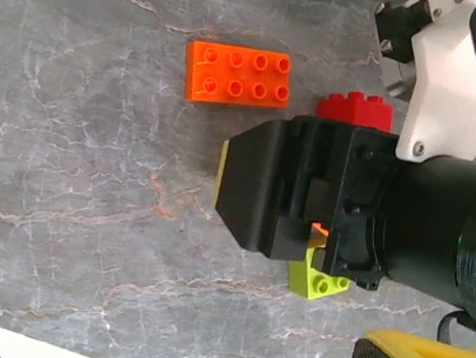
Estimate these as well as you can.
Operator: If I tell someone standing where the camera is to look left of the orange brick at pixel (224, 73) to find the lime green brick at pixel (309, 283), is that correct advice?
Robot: no
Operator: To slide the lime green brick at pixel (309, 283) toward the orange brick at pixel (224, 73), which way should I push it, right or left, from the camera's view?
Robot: left
